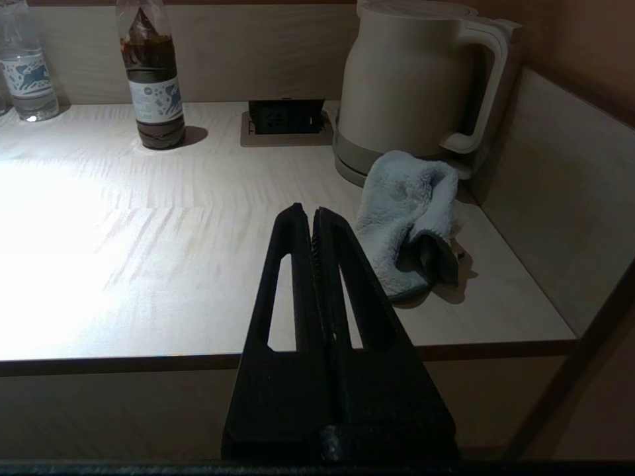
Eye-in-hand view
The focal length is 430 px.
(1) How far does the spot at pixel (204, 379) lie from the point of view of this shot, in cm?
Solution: 32.4 centimeters
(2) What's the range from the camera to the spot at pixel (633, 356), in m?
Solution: 0.330 meters
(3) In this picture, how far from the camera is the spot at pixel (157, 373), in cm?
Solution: 31.5 centimeters
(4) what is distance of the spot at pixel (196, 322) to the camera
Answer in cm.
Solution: 33.7 centimeters
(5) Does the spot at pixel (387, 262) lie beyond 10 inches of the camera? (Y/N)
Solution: Y
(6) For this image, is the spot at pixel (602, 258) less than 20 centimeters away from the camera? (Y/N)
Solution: N
